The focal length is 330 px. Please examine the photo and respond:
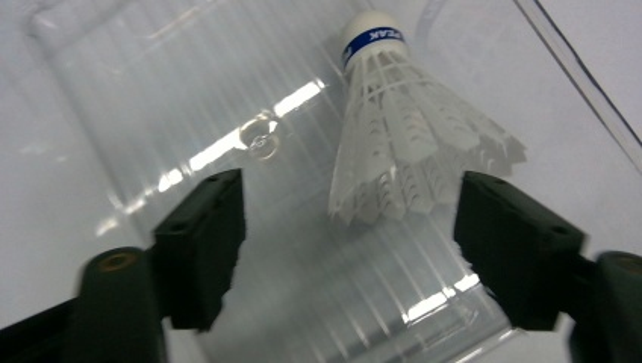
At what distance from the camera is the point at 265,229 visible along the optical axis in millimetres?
151

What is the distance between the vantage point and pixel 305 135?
152 mm

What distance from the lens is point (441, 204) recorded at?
143mm

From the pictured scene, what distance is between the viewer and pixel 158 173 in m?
0.16

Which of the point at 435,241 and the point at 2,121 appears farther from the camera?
the point at 2,121

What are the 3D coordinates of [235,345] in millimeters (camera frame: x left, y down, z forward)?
(39, 75, 149)

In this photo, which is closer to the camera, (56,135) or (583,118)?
(583,118)

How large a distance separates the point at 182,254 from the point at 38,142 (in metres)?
0.15

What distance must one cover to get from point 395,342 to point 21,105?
0.713ft

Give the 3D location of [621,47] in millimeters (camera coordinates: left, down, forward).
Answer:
(-128, -57, 139)

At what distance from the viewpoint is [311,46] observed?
0.15 meters

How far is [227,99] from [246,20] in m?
0.04

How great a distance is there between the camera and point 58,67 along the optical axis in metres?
0.17

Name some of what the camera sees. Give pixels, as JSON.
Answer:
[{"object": "clear plastic tray", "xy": [152, 97]}, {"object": "white feathered shuttlecock", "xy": [412, 142]}]

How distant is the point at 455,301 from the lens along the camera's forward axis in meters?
0.14

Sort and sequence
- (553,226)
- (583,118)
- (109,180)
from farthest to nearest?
1. (109,180)
2. (583,118)
3. (553,226)

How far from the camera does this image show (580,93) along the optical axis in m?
0.14

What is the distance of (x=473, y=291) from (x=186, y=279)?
12.0cm
